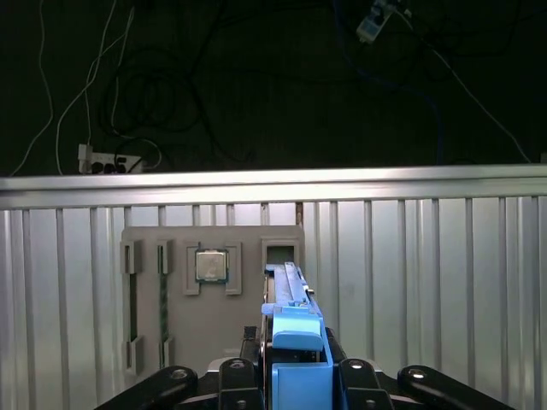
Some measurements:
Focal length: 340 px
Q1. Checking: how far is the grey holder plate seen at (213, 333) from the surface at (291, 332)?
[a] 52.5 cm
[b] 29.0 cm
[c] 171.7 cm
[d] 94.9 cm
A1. b

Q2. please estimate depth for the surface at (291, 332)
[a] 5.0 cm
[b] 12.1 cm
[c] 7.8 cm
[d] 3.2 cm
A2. b

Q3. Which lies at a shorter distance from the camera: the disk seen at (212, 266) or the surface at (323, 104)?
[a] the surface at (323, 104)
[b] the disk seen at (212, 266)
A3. b

